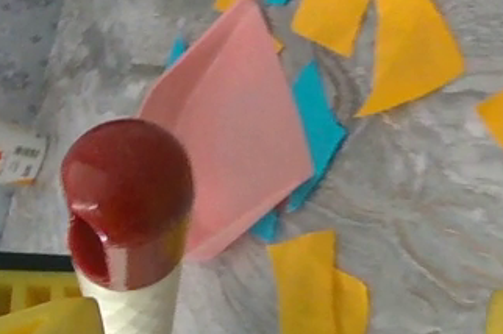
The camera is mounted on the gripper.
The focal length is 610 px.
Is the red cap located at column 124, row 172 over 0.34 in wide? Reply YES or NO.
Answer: YES.
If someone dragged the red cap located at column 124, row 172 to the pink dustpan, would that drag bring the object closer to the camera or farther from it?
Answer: Farther.
